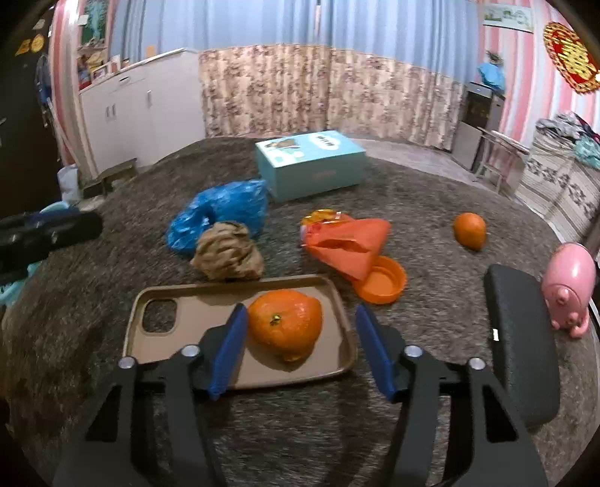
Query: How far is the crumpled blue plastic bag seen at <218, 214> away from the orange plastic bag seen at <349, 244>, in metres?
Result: 0.105 metres.
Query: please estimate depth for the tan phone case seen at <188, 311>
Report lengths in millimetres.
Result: 143 millimetres.
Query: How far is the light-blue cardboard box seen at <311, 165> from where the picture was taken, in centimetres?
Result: 22.2 centimetres.
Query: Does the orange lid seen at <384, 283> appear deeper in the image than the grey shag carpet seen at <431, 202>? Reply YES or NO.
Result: NO.
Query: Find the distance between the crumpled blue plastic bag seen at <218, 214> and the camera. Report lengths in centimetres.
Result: 17.8 centimetres.
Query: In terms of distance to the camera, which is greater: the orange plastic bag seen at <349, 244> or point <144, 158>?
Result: Point <144, 158>.
